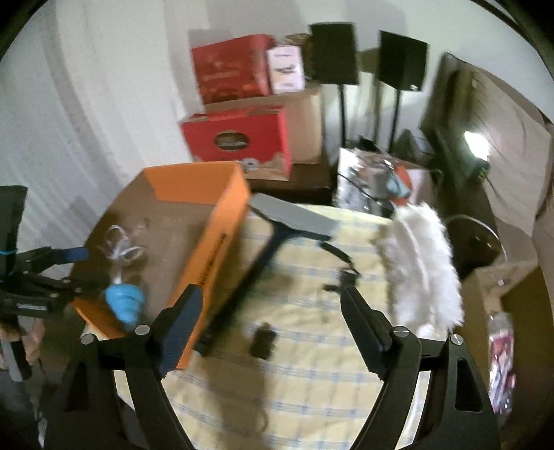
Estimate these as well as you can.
Seen from the camera, the table at pixel 312,374 lies at a depth of 20 cm.
Looking through the camera, the white fluffy duster at pixel 422,263 is about 22 cm away.
In the comparison between the dark handle at pixel 251,276 and point 288,346, the closer to the camera is point 288,346.
